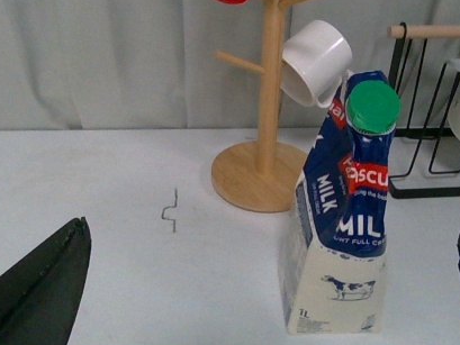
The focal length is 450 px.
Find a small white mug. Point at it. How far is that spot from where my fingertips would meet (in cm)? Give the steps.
Where the fingertips would meet: pixel (263, 223), depth ≈ 10.2 cm
Small white mug: pixel (316, 54), depth ≈ 44.5 cm
Ahead = object depth - fingertip depth = 44.5 - 10.2 = 34.3 cm
Right of the fingertips ≈ 8.2 cm
Down from the fingertips ≈ -9.5 cm
Distance = √(ahead² + right² + down²) = √(34.3² + 8.2² + (-9.5)²) = 36.5 cm
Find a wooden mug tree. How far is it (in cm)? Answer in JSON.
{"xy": [255, 172], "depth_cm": 51.5}
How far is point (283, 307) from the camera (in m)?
0.374
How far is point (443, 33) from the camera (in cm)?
46.6
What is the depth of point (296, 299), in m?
0.333
